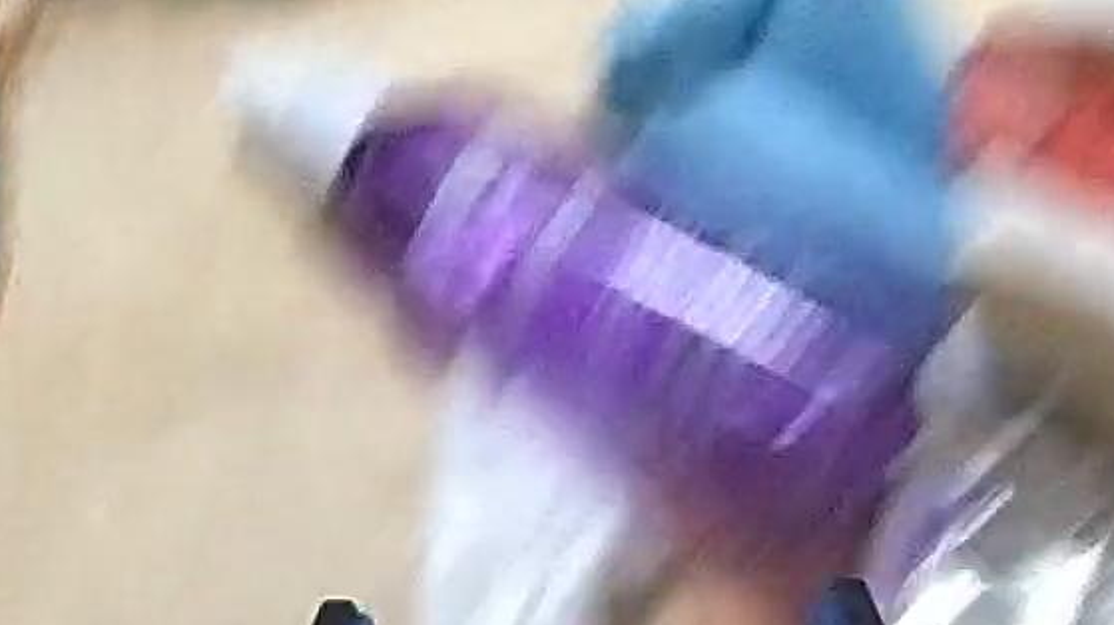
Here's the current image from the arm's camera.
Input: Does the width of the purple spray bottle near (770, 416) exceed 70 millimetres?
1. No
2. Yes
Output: 1
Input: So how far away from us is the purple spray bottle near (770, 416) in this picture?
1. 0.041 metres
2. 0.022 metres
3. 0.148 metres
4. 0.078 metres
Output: 3
